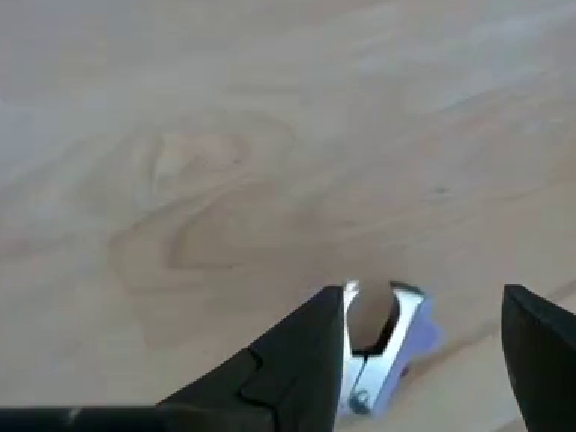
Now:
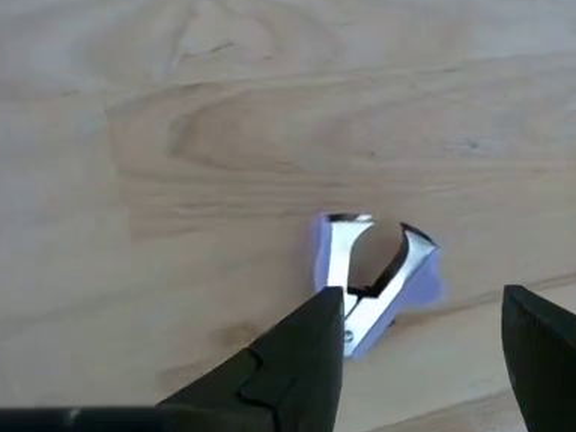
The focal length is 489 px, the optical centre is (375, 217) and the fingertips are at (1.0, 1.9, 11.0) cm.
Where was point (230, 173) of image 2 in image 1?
[225, 271]
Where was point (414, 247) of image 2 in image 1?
[405, 302]
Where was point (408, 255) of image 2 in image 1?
[401, 310]
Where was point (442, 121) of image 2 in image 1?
[408, 176]
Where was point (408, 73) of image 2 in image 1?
[364, 142]
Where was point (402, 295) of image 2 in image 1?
[404, 348]
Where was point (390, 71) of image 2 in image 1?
[348, 145]
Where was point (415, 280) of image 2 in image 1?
[413, 331]
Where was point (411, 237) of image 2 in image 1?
[400, 293]
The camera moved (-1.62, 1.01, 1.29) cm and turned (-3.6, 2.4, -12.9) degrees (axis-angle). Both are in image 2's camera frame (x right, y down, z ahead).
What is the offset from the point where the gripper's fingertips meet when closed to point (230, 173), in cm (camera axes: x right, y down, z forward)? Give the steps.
Match in image 1: (225, 271)
Lens distortion: small
Corrected for the turn = (225, 271) rotated by (3.6, -2.4, 12.9) degrees = (198, 203)
Parallax in x = 198 - 230 = -32 px
Pixels from centre = 198 - 375 = -177 px
Depth = (focal length * move right - pixels from centre * move ahead) / parallax = (489 * (-1.62) - (-177) * 1.29) / (-32) = (-792.18 - (-228.33)) / (-32) = -563.85 / (-32) = 17.6 cm
Right of the camera = (x - centre x) * depth / focal length = (230 - 375) * 17.6 / 489 = -5.2 cm
Down from the camera = (y - centre y) * depth / focal length = (173 - 217) * 17.6 / 489 = -1.6 cm
From the fingertips = (right, down, depth) - fingertips = (-5.2, -1.6, 17.6) - (1.0, 1.9, 11.0) = (-6.2, -3.5, 6.6) cm
Between the fingers? no
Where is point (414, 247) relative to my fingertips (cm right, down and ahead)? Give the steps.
Match in image 1: (405, 302)
Lens distortion: small
Corrected for the turn = (405, 302) rotated by (3.6, -2.4, 12.9) degrees = (368, 273)
Parallax in x = 368 - 414 = -46 px
Pixels from centre = 368 - 375 = -7 px
Depth = (focal length * move right - pixels from centre * move ahead) / parallax = (489 * (-1.62) - (-7) * 1.29) / (-46) = (-792.18 - (-9.03)) / (-46) = -783.15 / (-46) = 17.0 cm
Right of the camera = (x - centre x) * depth / focal length = (414 - 375) * 17.0 / 489 = 1.4 cm
Down from the camera = (y - centre y) * depth / focal length = (247 - 217) * 17.0 / 489 = 1.0 cm
From the fingertips = (right, down, depth) - fingertips = (1.4, 1.0, 17.0) - (1.0, 1.9, 11.0) = (0.4, -0.9, 6.0) cm
Between the fingers? no
